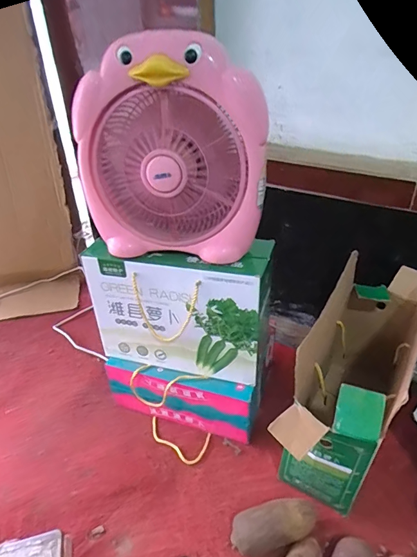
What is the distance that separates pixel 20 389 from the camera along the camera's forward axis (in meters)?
1.032

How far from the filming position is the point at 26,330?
4.024 feet

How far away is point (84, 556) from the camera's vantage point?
2.301ft

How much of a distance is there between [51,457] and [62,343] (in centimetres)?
37.8

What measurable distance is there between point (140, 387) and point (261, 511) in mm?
350

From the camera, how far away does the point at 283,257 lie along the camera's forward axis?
107.5 cm

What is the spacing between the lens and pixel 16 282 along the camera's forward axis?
4.644ft

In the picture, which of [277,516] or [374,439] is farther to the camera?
[277,516]

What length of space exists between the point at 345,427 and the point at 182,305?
1.164ft

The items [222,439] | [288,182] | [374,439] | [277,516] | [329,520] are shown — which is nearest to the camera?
[374,439]

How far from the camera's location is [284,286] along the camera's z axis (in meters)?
1.122

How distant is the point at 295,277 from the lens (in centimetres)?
111.4

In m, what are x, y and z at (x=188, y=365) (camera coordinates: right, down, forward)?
(-0.042, 0.186, 0.845)

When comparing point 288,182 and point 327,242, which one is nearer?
point 288,182

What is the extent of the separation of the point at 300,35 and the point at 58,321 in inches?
41.35

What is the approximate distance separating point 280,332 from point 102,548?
679mm

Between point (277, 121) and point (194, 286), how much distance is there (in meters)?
0.515

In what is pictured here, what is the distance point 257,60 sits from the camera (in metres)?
0.954

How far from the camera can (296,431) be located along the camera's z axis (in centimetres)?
58.8

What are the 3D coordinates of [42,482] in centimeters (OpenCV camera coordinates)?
(-34.1, 41.9, 81.0)

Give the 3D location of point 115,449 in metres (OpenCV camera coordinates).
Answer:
(-0.206, 0.377, 0.873)

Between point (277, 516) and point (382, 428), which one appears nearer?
point (382, 428)

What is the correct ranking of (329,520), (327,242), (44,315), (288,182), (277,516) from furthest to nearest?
(44,315) > (327,242) > (288,182) > (329,520) > (277,516)
